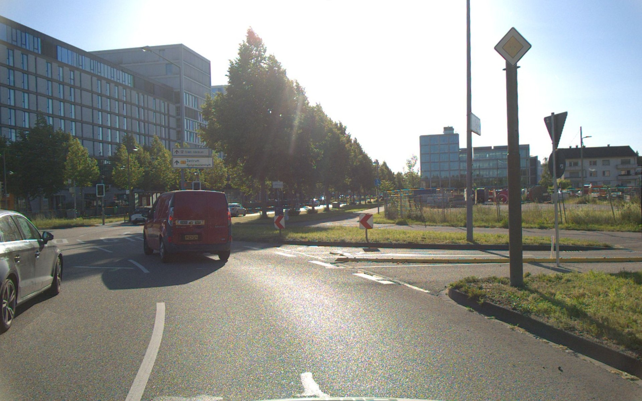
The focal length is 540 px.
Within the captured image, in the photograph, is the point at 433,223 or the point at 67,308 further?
the point at 433,223

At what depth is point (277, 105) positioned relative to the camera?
40.9 metres

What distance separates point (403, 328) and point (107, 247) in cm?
1616

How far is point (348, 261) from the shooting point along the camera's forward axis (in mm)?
13891

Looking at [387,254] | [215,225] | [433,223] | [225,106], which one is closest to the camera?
[215,225]

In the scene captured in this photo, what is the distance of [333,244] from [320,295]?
10.3 metres

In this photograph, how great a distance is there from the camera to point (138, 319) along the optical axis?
7041mm

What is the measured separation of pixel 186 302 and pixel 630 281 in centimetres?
678

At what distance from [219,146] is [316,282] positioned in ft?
125

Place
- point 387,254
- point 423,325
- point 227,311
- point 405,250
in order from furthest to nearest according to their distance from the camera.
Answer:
point 405,250
point 387,254
point 227,311
point 423,325

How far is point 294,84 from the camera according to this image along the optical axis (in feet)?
148

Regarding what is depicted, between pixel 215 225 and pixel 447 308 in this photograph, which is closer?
pixel 447 308

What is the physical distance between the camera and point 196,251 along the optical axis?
512 inches

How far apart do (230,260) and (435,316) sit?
7813 mm

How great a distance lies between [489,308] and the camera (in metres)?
7.40

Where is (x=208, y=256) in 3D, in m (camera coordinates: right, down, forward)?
(-2.86, 1.37, 13.14)

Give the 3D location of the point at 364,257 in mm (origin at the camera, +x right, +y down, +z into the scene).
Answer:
(1069, 1591, 15012)

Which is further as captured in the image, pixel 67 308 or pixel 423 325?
pixel 67 308

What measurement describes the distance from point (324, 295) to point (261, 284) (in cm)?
157

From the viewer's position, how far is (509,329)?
641 cm

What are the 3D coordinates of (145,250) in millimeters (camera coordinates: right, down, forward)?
(-6052, 1688, 18125)

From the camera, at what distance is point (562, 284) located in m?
8.50

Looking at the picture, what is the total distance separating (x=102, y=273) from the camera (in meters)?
11.7
